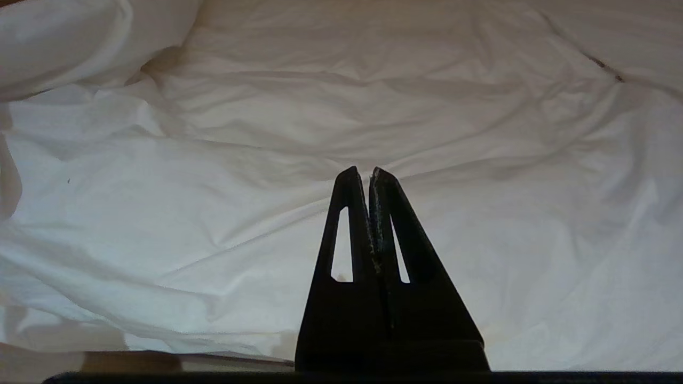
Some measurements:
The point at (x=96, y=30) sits 458 millimeters from the camera.
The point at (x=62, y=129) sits 390 millimeters from the camera.
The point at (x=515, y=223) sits 364 millimeters from the camera.
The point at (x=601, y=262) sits 366 millimeters from the camera.
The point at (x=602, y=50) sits 695 millimeters from the camera.
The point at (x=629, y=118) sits 481 millimeters from the camera.
